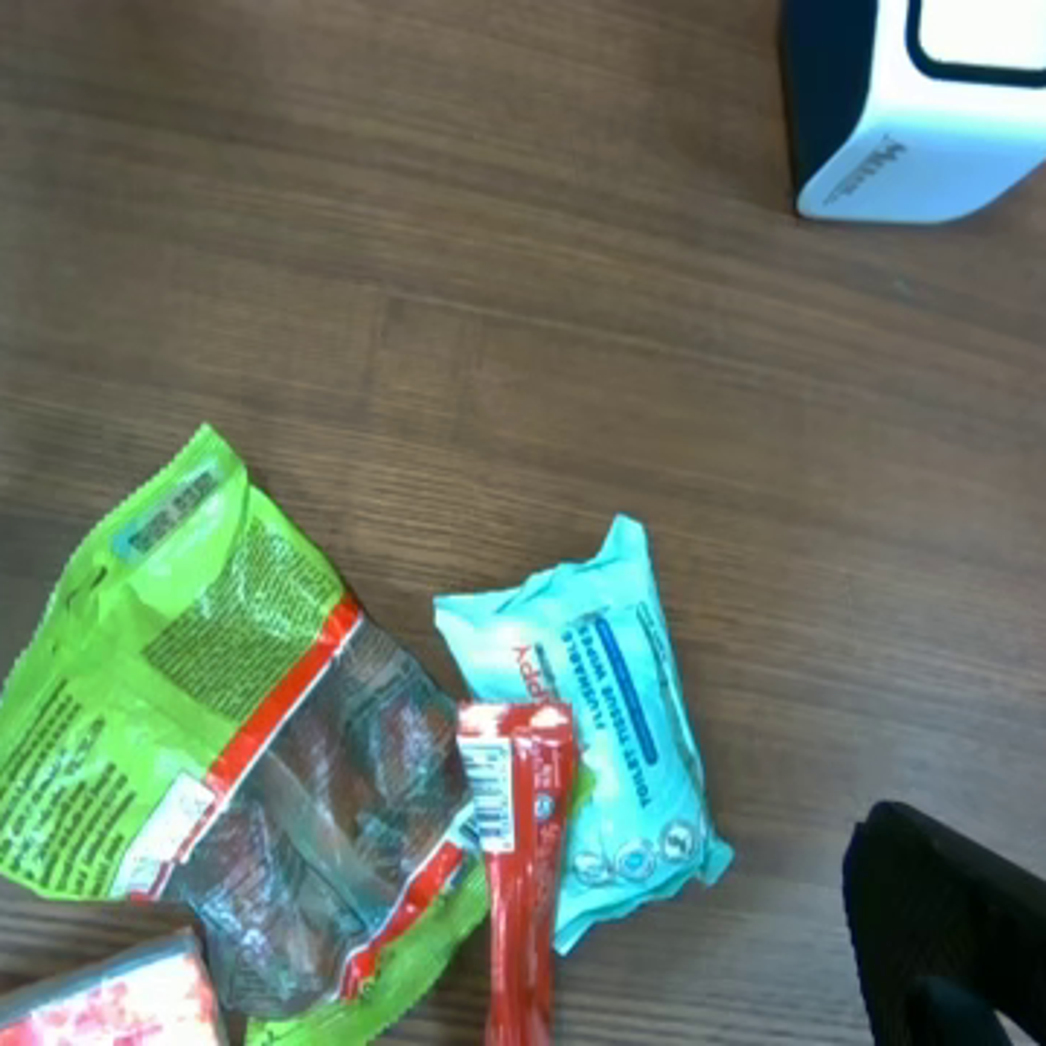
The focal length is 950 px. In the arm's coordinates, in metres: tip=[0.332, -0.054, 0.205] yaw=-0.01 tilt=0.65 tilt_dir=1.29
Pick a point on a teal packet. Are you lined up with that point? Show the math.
Teal packet: pixel (559, 640)
Going straight down, the gripper lands at: (251, 744)
Gap right in the image ≈ 0.098 m
Gap up in the image ≈ 0.031 m
Image right, in the arm's axes = (cos(yaw), sin(yaw)) = (cos(-0.01), sin(-0.01)) = (1.000, -0.010)
Image up, in the arm's axes = (-sin(yaw), cos(yaw)) = (0.010, 1.000)
Move = gap right · image right + gap up · image up = 0.098 · (1.000, -0.010) + 0.031 · (0.010, 1.000) = (0.098, 0.030) m
New position = tip + move = (0.332, -0.054) + (0.098, 0.030) = (0.430, -0.024) m
Length of the move = √(0.098² + 0.030²) = 0.102 m
Lined up (within 0.02 m)? 0.102 ≥ 0.02, so no
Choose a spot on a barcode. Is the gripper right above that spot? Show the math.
Barcode: pixel (480, 751)
Going straight down, the gripper lands at: (251, 744)
Gap right in the image ≈ 0.068 m
Gap up in the image ≈ -0.002 m
Image right, in the arm's axes = (cos(yaw), sin(yaw)) = (cos(-0.01), sin(-0.01)) = (1.000, -0.010)
Image up, in the arm's axes = (-sin(yaw), cos(yaw)) = (0.010, 1.000)
Move = gap right · image right + gap up · image up = 0.068 · (1.000, -0.010) + (-0.002) · (0.010, 1.000) = (0.068, -0.003) m
New position = tip + move = (0.332, -0.054) + (0.068, -0.003) = (0.400, -0.057) m
Length of the move = √(0.068² + (-0.003)²) = 0.068 m
Lined up (within 0.02 m)? 0.068 ≥ 0.02, so no
